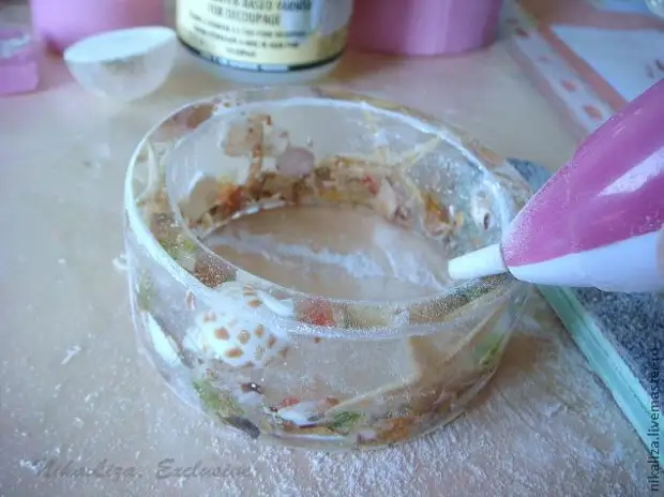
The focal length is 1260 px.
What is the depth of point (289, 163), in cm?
28.8
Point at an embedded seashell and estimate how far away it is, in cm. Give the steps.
Location: (239, 328)
Edge pixels: (187, 335), (291, 314)
Size in the image = √((291 - 187)² + (335 - 314)²) = 106 px
Actual size ≈ 1.9 cm
Depth = focal length × actual size / size in the image = 1260 × 1.9 / 106 = 22.6 cm
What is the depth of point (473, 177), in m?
0.27
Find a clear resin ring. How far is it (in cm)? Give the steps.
Location: (318, 264)
Edge pixels: (125, 190), (508, 337)
Size in the image = √((508 - 125)² + (337 - 190)²) = 410 px
Actual size ≈ 8.2 cm
Depth = focal length × actual size / size in the image = 1260 × 8.2 / 410 = 25.2 cm
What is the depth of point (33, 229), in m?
0.27
